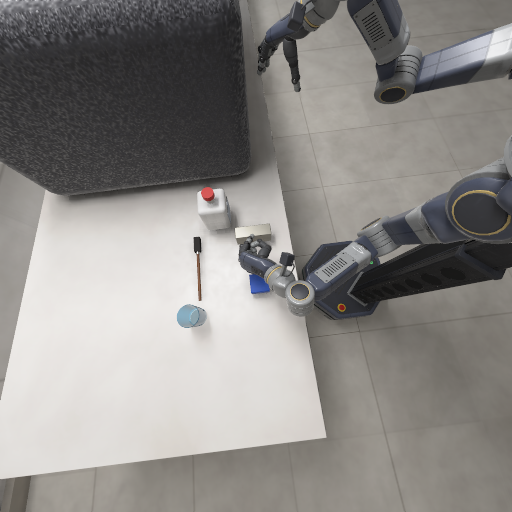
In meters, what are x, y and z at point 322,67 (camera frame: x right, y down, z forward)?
(0.725, -2.054, 2.305)

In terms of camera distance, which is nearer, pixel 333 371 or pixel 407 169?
pixel 333 371

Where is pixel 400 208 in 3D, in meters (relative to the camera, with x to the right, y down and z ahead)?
(1.205, -0.396, 1.764)

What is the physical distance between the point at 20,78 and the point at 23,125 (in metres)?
0.14

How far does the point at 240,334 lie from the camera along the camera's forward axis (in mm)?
663

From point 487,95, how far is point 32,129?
3.51m

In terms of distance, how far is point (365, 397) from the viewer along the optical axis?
136.8 cm

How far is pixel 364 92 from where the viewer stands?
2.17m

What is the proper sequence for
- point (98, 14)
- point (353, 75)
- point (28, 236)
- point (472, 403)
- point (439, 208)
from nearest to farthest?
point (439, 208)
point (98, 14)
point (472, 403)
point (28, 236)
point (353, 75)

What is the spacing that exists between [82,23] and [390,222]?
0.72 metres

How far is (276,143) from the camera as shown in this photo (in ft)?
6.61

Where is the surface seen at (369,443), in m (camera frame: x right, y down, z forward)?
(0.695, 1.148, 1.295)

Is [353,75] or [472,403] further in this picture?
[353,75]

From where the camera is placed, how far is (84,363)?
0.65m

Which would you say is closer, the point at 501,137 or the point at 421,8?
the point at 501,137

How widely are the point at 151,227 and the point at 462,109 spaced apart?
9.914 feet

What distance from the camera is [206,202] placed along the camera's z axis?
66.0cm

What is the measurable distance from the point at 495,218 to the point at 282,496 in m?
1.75

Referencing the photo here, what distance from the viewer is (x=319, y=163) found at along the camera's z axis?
75.91 inches

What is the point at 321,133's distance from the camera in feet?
6.67

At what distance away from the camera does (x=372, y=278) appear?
1.10 m

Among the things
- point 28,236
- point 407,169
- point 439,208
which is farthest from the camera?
point 407,169

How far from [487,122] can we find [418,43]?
4.040ft
